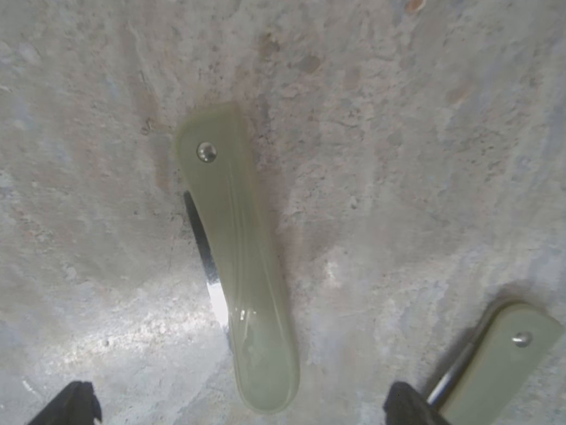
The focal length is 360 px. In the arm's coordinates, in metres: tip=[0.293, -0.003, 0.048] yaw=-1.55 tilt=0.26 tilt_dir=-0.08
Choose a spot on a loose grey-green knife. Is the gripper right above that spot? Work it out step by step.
Loose grey-green knife: pixel (238, 262)
Going straight down, the gripper lands at: (237, 332)
Offset right in the picture ≈ 0.000 m
Offset up in the picture ≈ 0.023 m
Picture right, in the arm's axes = (cos(yaw), sin(yaw)) = (cos(-1.55), sin(-1.55)) = (0.021, -1.000)
Picture up, in the arm's axes = (-sin(yaw), cos(yaw)) = (1.000, 0.021)
Move = offset right · picture right + offset up · picture up = 0.000 · (0.021, -1.000) + 0.023 · (1.000, 0.021) = (0.023, 0.000) m
Goal = tip + move = (0.293, -0.003) + (0.023, 0.000) = (0.316, -0.003) m
Distance to move = √(0.023² + 0.000²) = 0.023 m
Lined up (within 0.02 m)? 0.023 ≥ 0.02, so no
